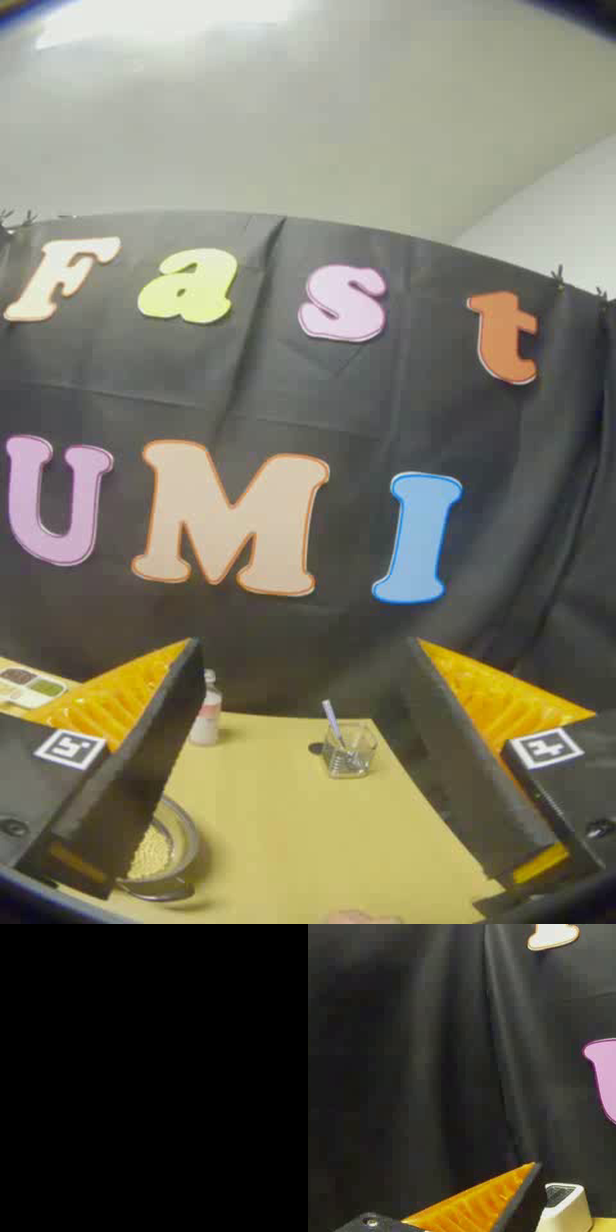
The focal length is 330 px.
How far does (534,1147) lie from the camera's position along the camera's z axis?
0.934 m

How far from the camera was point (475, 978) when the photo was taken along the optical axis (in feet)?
3.032

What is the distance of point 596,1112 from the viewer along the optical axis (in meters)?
0.786

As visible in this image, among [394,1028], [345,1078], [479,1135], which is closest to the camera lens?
[345,1078]

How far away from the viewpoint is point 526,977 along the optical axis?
0.865m

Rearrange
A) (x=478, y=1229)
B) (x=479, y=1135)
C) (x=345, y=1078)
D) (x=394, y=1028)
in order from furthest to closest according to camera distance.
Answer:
(x=479, y=1135), (x=394, y=1028), (x=345, y=1078), (x=478, y=1229)

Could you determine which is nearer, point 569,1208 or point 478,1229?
point 478,1229

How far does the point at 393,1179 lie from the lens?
0.667 metres

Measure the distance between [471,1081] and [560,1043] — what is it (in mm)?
265

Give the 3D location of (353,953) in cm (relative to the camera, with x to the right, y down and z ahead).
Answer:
(-26.0, -26.8, 63.6)

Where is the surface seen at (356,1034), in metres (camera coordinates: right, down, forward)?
(-0.225, -0.086, 0.647)

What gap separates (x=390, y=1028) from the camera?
70.9 centimetres

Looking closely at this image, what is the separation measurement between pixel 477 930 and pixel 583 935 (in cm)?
36.0

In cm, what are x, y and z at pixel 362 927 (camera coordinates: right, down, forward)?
(-26.0, -34.2, 64.5)

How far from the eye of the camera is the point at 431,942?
2.616 feet

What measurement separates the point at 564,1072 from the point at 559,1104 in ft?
0.344

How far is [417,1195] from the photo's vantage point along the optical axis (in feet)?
2.292

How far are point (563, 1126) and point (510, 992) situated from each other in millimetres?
457

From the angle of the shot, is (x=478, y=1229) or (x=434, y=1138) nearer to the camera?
(x=478, y=1229)

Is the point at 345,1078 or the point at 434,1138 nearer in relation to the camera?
the point at 345,1078

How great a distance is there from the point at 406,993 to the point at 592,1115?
57.4cm

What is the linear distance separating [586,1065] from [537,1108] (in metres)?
0.210

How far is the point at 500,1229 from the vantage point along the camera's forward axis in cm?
10.8
